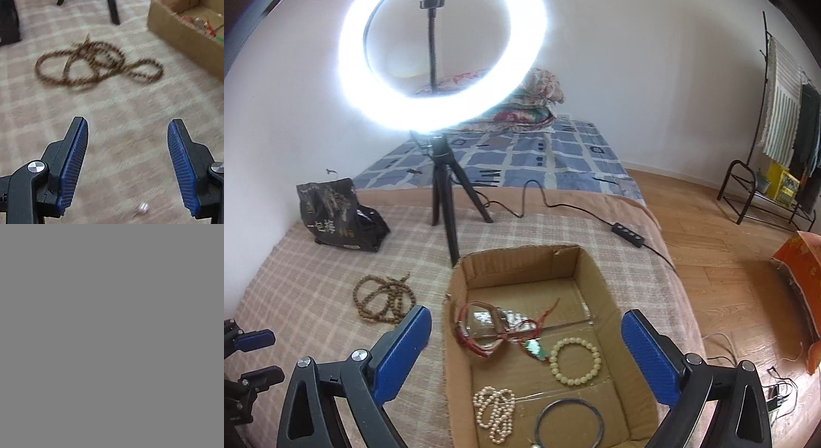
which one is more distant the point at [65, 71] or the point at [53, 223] The point at [65, 71].
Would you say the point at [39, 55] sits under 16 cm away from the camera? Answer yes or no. No.
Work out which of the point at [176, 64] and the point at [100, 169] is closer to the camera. The point at [100, 169].
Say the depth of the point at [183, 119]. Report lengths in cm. 26.2 cm.
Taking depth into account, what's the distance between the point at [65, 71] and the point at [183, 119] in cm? 16.4 cm.
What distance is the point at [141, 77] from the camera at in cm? 29.7 cm.
